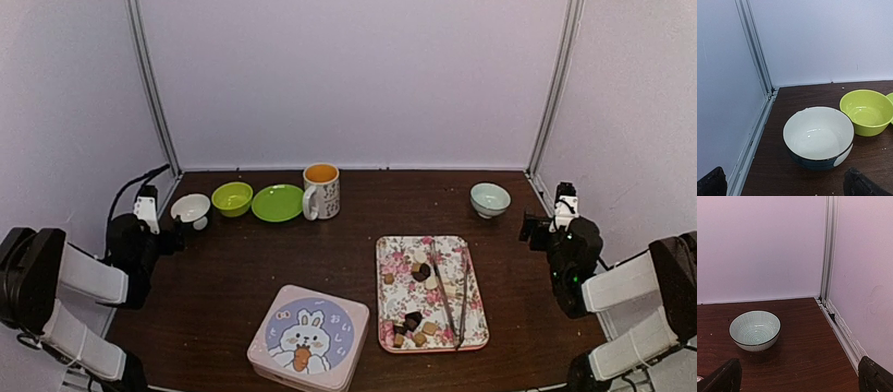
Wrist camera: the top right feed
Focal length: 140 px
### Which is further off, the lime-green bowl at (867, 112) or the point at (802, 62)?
the point at (802, 62)

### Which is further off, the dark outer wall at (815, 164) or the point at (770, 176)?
the point at (770, 176)

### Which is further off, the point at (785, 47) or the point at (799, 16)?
the point at (785, 47)

